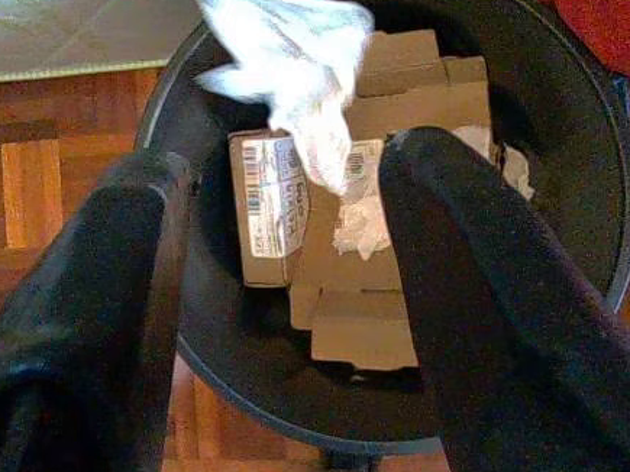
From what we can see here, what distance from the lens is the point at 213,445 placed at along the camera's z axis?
2.177 ft

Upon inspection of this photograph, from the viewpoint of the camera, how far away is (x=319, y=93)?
1.270ft

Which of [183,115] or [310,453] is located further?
[310,453]

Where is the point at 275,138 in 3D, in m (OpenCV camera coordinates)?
(-0.033, -0.079, 0.461)

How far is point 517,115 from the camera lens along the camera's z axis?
400mm

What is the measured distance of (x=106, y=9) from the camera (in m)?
0.450

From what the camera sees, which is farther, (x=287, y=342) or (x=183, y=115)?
(x=287, y=342)

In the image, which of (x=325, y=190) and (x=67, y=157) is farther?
(x=67, y=157)

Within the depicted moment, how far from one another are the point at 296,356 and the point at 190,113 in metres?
0.196

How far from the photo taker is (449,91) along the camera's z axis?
0.423 meters

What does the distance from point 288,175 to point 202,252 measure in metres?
0.095

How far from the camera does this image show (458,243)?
2.75 inches

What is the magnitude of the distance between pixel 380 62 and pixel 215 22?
131 mm

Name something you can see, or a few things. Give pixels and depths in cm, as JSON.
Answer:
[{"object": "crumpled white tissue", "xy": [286, 57], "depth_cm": 36.6}]

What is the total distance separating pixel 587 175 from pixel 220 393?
0.875 ft

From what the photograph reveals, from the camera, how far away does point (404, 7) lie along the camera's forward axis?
371 mm

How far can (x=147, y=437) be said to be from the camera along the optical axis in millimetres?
67

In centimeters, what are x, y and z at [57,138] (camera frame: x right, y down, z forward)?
(-30.5, -11.5, 65.8)
